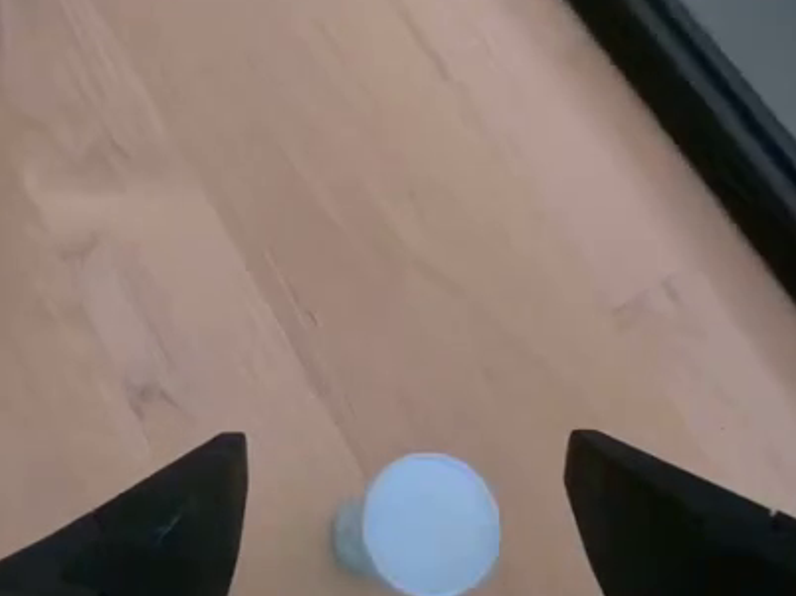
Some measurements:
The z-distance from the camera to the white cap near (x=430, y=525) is 0.106m.
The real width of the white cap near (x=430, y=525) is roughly 0.024m.
